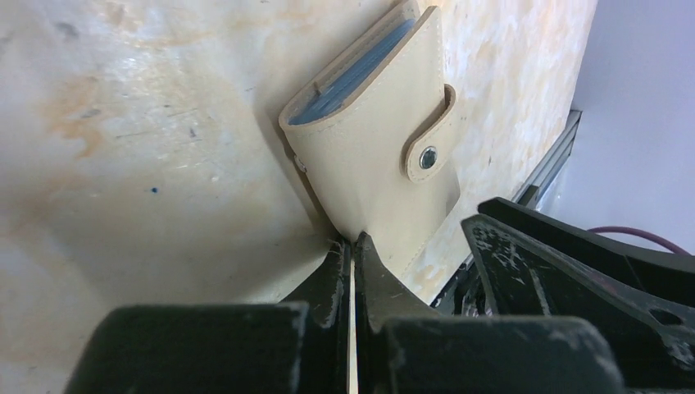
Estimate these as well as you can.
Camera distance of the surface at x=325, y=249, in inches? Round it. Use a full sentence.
From the lens, the surface at x=325, y=249 is about 6 in away.
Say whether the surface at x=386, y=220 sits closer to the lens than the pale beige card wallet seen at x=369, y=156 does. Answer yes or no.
No.
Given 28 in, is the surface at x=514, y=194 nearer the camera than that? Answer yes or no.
Yes.
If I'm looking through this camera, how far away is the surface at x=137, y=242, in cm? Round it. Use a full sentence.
The z-distance from the camera to the surface at x=137, y=242 is 9 cm.
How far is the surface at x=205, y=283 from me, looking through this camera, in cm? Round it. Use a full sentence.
The depth of the surface at x=205, y=283 is 11 cm.
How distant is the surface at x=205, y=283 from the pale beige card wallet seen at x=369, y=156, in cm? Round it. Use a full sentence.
The vector from the pale beige card wallet seen at x=369, y=156 to the surface at x=205, y=283 has a length of 7 cm.
